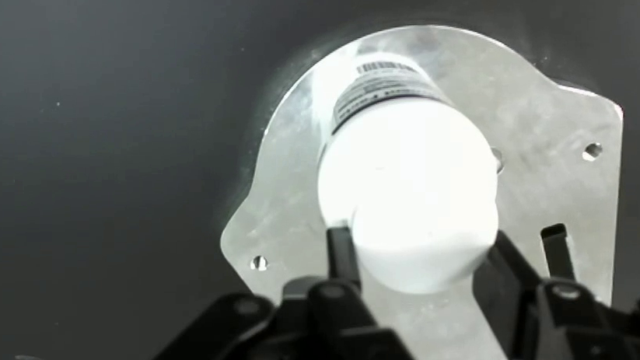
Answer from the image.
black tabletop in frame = yes
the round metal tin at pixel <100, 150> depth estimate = not in view
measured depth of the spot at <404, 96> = 0.178 m
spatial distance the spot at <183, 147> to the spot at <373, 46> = 0.101 m
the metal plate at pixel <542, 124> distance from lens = 0.251 m
